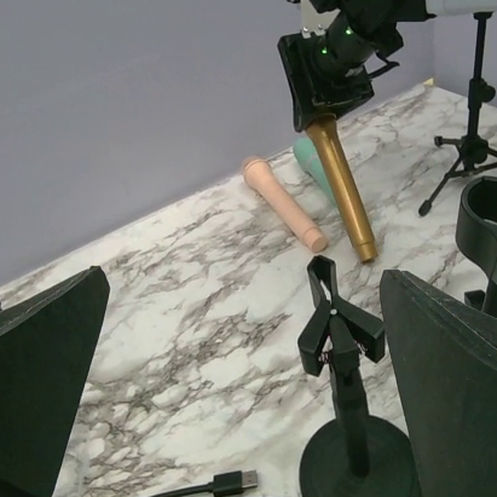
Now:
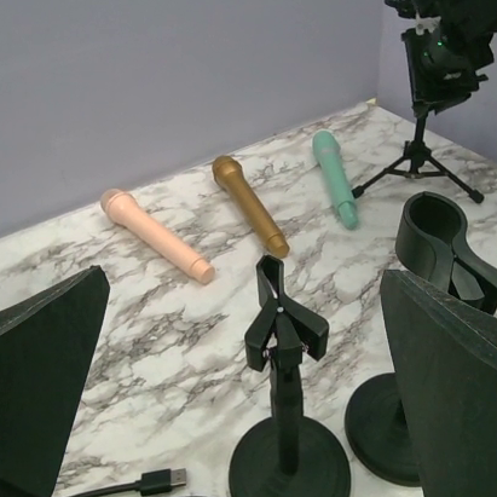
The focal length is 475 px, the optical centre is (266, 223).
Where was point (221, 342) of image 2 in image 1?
[286, 342]
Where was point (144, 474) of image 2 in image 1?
[216, 476]
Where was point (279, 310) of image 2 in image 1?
[333, 312]
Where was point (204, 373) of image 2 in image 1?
[270, 374]
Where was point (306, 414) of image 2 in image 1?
[375, 414]
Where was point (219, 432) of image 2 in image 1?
[287, 433]
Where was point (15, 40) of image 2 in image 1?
[69, 63]
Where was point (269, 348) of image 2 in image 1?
[324, 352]
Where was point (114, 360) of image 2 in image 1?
[182, 364]
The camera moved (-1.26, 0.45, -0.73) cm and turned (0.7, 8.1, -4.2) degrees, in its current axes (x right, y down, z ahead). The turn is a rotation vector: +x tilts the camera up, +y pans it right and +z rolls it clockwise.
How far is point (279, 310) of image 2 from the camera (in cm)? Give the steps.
Same point in image 1: (333, 312)
Lens distortion: small
Without the rotation = (333, 312) rotated by (-0.7, -8.1, 4.2) degrees = (259, 319)
Parallax in x = 259 - 279 = -20 px
Pixels from centre = 259 - 266 = -7 px
Depth = (focal length * move right - pixels from centre * move ahead) / parallax = (475 * (-1.26) - (-7) * (-0.73)) / (-20) = (-598.5 - 5.11) / (-20) = -603.61 / (-20) = 30.2 cm
